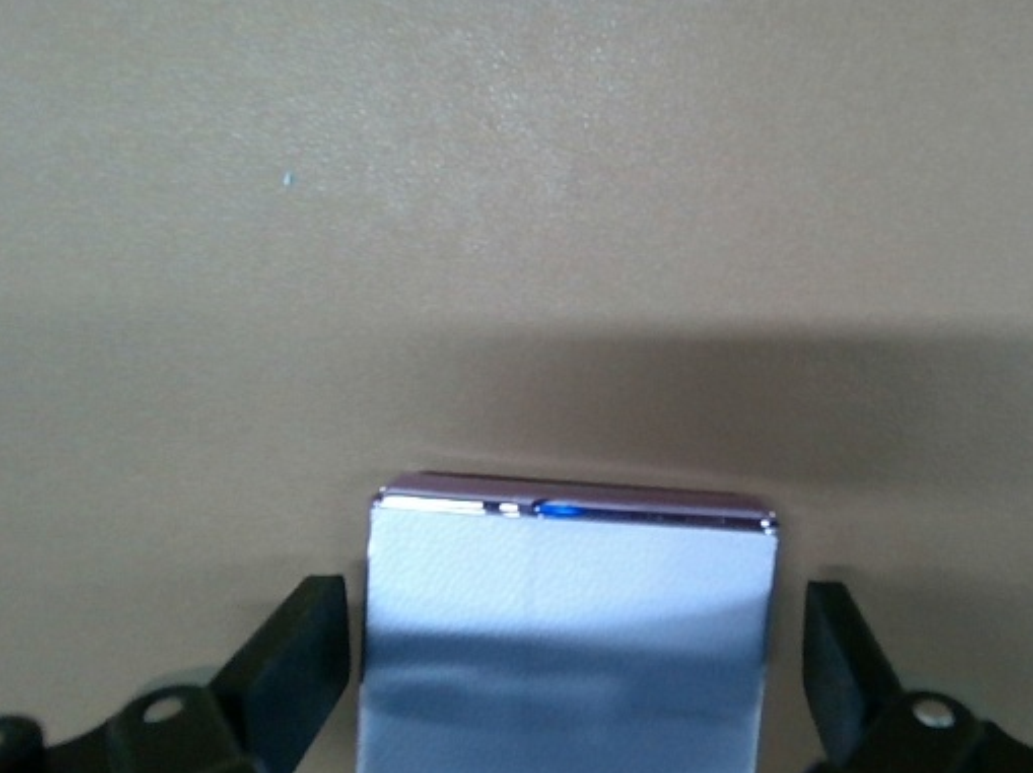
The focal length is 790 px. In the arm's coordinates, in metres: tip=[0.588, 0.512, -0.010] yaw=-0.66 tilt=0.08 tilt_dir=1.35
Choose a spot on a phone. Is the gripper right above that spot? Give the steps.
Phone: at (571, 658)
Spot straight below the gripper: (584, 601)
Offset right in the picture ≈ 0.001 m
Offset up in the picture ≈ -0.001 m
Picture right, in the arm's axes = (cos(yaw), sin(yaw)) = (cos(-0.66), sin(-0.66)) = (0.790, -0.613)
Picture up, in the arm's axes = (-sin(yaw), cos(yaw)) = (0.613, 0.790)
Move = offset right * picture right + offset up * picture up = 0.001 * (0.790, -0.613) + (-0.001) * (0.613, 0.790) = (0.000, -0.001) m
Target = tip + move = (0.588, 0.512) + (0.000, -0.001) = (0.588, 0.511) m
Length of the move = sqrt(0.000^2 + (-0.001)^2) = 0.001 m
Lined up (within 0.02 m)? 0.001 < 0.02, so yes
